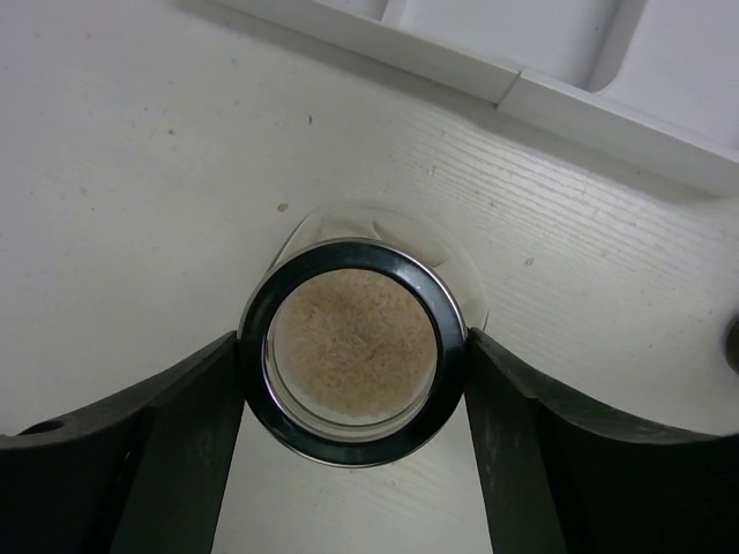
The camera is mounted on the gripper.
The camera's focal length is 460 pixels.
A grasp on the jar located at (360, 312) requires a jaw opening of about 6.5 centimetres.
